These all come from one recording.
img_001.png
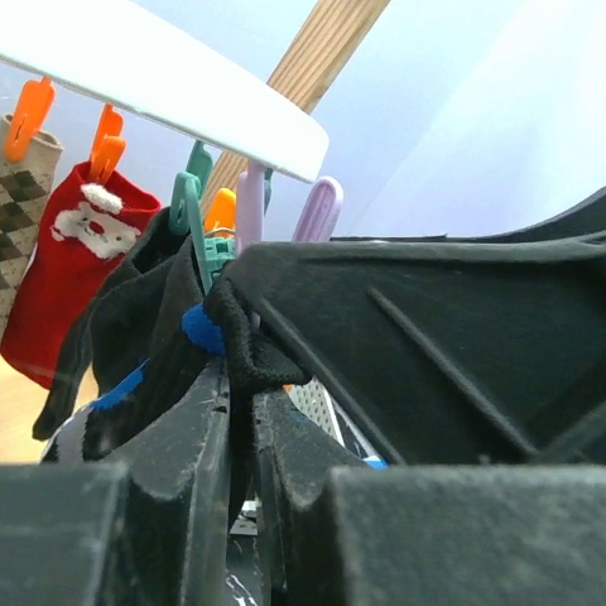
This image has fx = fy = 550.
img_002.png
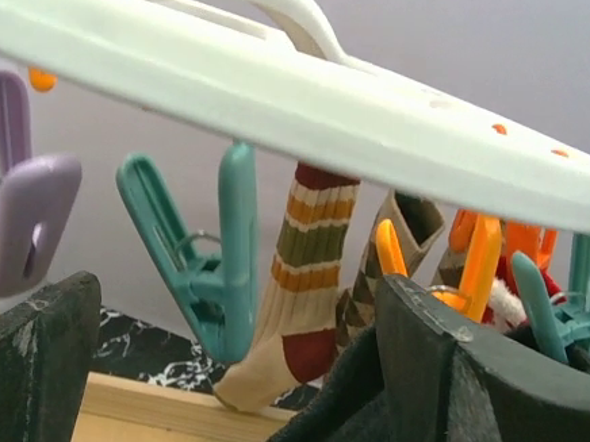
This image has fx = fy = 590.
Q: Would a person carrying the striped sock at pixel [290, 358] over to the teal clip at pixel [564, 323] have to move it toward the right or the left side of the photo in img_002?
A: right
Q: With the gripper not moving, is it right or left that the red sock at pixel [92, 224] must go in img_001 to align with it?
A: right
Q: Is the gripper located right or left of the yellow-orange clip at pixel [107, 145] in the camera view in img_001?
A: right
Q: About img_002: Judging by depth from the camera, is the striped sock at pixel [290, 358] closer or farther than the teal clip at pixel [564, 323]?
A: farther
